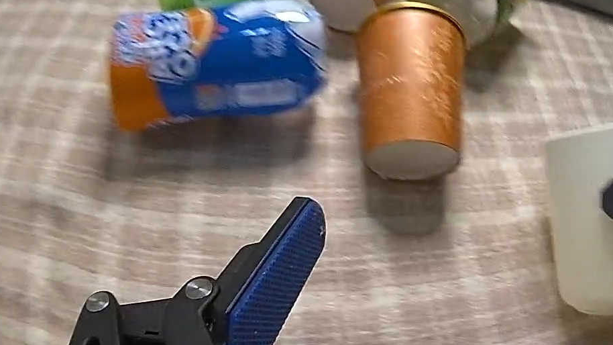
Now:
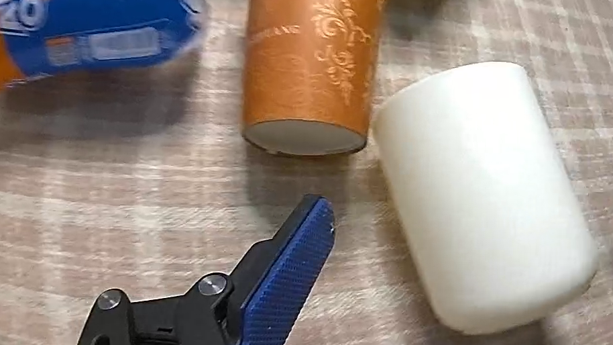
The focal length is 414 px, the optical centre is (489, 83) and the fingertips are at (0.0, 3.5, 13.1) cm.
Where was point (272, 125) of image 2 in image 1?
[392, 148]
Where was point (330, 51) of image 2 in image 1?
[432, 92]
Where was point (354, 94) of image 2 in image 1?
[453, 123]
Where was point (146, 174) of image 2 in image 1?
[280, 195]
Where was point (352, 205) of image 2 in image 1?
[448, 214]
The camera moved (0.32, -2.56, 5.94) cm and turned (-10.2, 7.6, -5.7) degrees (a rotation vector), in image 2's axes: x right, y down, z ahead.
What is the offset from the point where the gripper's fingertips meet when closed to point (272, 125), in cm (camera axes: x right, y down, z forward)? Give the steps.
Match in image 1: (392, 148)
Lens distortion: noticeable, but triangulation still works here
Corrected for the turn = (392, 148) rotated by (10.2, -7.6, 5.7) degrees = (331, 62)
Parallax in y = 62 − 125 = -63 px
Pixels from centre = 62 − 83 = -21 px
Depth = (focal length × move down − pixels from centre × move ahead) ÷ parallax = (414 × (-2.56) − (-21) × 5.94) ÷ (-63) = (-1059.84 − (-124.74)) ÷ (-63) = -935.1 ÷ (-63) = 14.8 cm
Right of the camera ≈ -8.6 cm
Down from the camera ≈ 1.7 cm
From the fingertips = (right, down, depth) − fingertips = (-8.6, 1.7, 14.8) − (0.0, 3.5, 13.1) = (-8.6, -1.8, 1.7) cm
Is that point where the fingertips would close? no
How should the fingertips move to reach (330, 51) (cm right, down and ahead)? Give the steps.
Match in image 1: (432, 92)
Lens distortion: too large to triangulate
Estimated depth ≈ 15.2 cm
Right of the camera ≈ -6.1 cm
Down from the camera ≈ -1.3 cm
From the fingertips = (right, down, depth) − fingertips = (-6.1, -1.3, 15.2) − (0.0, 3.5, 13.1) = (-6.1, -4.8, 2.1) cm
Is that point where the fingertips would close? no
